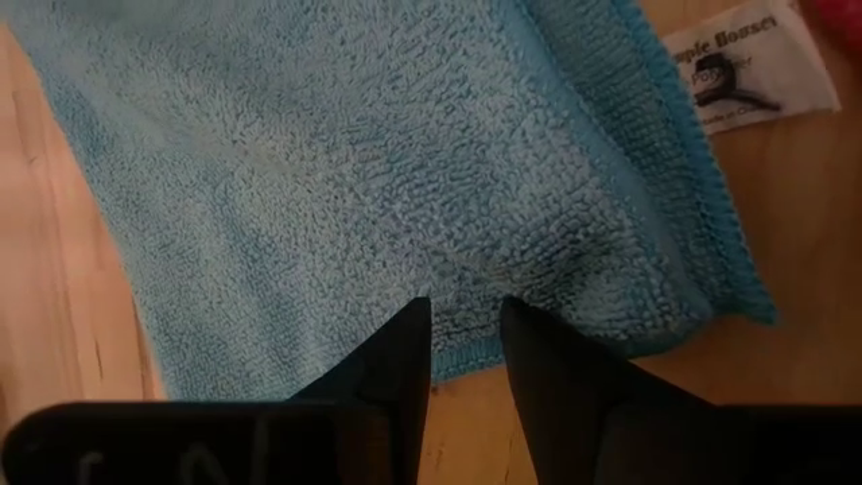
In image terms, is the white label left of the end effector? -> No.
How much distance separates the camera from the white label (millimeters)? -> Looks like 82 millimetres.
